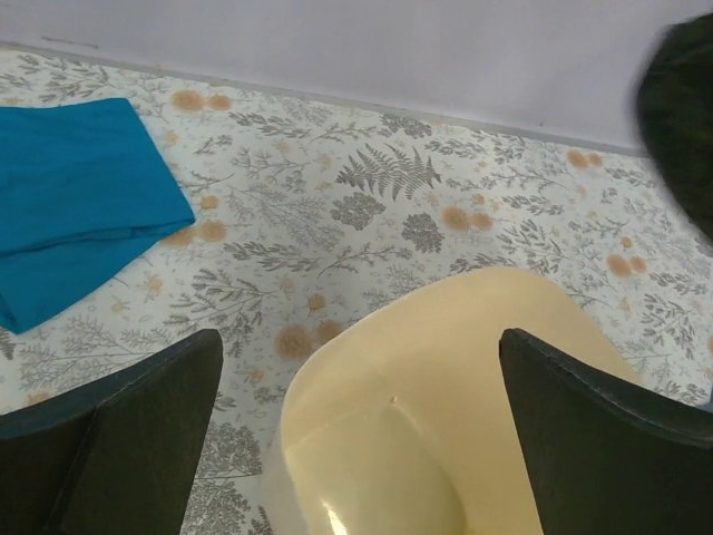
The estimated depth of the folded bright blue cloth seen at (41, 190) from the camera is 499 mm.
For the point at (312, 79) versus the point at (147, 222), closer to the camera is the point at (147, 222).
Comparing how far the point at (156, 288) and the point at (357, 25) are from the camera, the nearer is the point at (156, 288).
Seen from the camera, the point at (68, 343) lies further off than the point at (539, 429) by about 340 mm.
The distance from the point at (312, 79) to the folded bright blue cloth seen at (41, 190) is 374 mm.
